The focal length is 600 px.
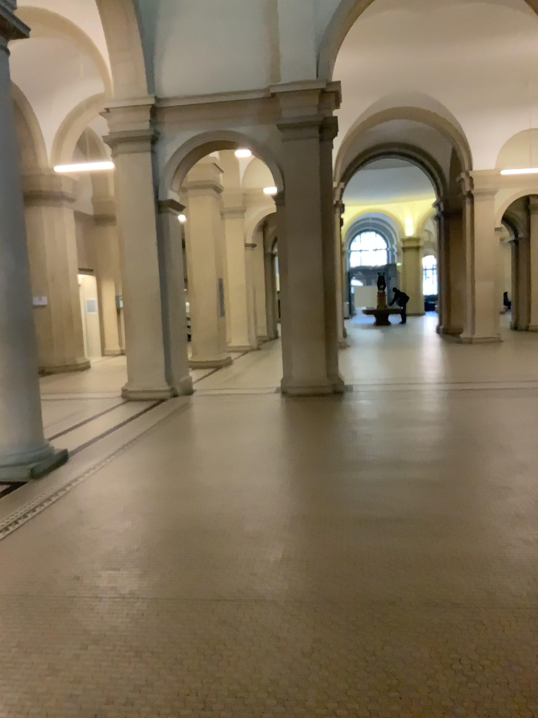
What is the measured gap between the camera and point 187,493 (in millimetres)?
4711

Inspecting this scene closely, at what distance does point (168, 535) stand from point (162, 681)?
4.87 feet

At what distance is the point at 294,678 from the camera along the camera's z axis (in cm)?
245

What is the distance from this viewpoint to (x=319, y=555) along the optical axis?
3561 mm

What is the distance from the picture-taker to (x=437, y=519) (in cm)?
405

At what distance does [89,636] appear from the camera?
110 inches

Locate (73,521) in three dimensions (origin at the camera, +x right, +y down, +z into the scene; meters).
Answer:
(-1.38, 1.20, 4.24)

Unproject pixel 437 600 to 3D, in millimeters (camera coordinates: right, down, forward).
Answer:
(846, 1244, 3000)

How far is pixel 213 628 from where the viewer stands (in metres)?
2.83

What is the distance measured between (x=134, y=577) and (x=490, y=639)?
6.13 feet

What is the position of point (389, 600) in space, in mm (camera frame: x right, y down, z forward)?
(611, 1250, 3014)

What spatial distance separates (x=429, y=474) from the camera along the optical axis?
4945 millimetres

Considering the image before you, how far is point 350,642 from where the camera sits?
2674 mm

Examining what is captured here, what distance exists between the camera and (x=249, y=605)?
9.90 feet
